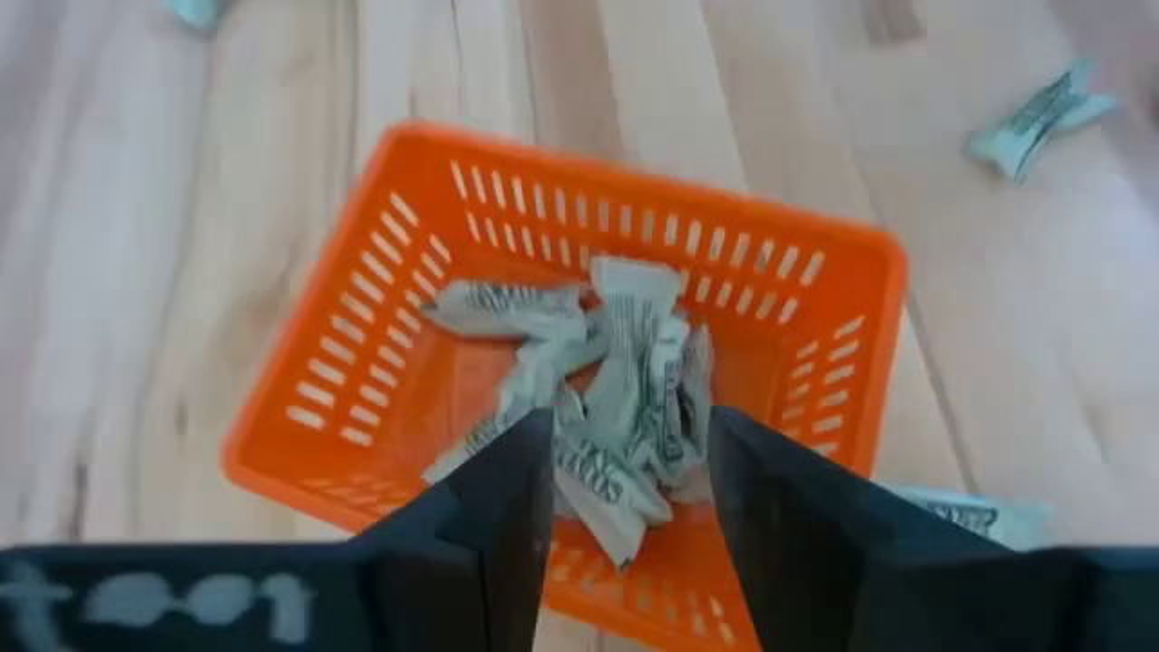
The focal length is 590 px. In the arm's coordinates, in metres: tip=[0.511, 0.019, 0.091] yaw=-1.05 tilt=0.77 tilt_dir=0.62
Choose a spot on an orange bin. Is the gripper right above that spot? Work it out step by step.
Orange bin: pixel (473, 207)
Going straight down, the gripper lands at: (640, 488)
Error right in the image ≈ -0.053 m
Error up in the image ≈ 0.091 m
Image right, in the arm's axes = (cos(yaw), sin(yaw)) = (cos(-1.05), sin(-1.05)) = (0.498, -0.867)
Image up, in the arm's axes = (-sin(yaw), cos(yaw)) = (0.867, 0.498)
Move = error right × image right + error up × image up = -0.053 × (0.498, -0.867) + 0.091 × (0.867, 0.498) = (0.053, 0.091) m
Target = tip + move = (0.511, 0.019) + (0.053, 0.091) = (0.564, 0.110) m
Distance to move = √(0.053² + 0.091²) = 0.105 m
Lined up (within 0.02 m)? 0.105 ≥ 0.02, so no
